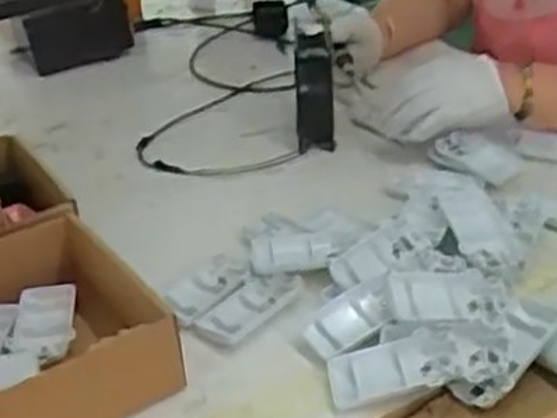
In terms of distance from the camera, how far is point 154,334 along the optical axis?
0.61 meters

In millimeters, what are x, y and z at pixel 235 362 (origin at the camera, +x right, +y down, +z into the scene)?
(-33, 118, 680)

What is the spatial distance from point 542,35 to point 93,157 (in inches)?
21.15

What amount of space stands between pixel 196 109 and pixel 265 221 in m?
0.26

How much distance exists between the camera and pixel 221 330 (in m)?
0.69

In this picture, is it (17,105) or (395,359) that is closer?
(395,359)

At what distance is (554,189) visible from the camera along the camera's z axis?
2.780ft

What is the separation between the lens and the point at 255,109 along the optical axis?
104.3 cm

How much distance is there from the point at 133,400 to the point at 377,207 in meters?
0.33

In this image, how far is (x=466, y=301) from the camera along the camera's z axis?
2.213 feet

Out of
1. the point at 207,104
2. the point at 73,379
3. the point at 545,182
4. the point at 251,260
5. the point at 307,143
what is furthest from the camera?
the point at 207,104

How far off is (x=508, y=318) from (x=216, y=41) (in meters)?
0.69

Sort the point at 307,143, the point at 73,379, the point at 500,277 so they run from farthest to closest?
the point at 307,143, the point at 500,277, the point at 73,379

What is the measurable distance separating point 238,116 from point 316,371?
0.44m

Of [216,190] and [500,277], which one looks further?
[216,190]

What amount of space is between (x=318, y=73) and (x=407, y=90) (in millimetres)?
101

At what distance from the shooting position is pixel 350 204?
2.813 feet

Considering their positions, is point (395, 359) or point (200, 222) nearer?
point (395, 359)

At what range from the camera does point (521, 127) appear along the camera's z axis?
36.00 inches

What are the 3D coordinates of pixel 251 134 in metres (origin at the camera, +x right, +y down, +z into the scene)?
(-0.030, -0.083, 0.989)

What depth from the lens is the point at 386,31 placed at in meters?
1.18

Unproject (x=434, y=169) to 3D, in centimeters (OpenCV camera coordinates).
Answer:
(15.4, -3.9, 87.5)

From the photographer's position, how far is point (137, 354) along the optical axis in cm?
61.6
